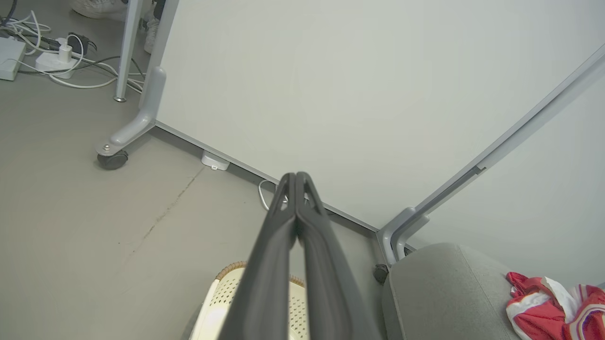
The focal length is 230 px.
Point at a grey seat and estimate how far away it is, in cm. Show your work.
Pixel: (446, 293)
Edge pixels: (383, 291), (509, 291)
Size in the image = 509 − 383 = 126 px
Physical size ≈ 31.2 cm
Distance from the camera = focal length × physical size ÷ size in the image = 230 × 31.2 ÷ 126 = 57.0 cm
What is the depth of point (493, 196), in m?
0.825
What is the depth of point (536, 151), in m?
0.720
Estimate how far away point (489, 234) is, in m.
0.933
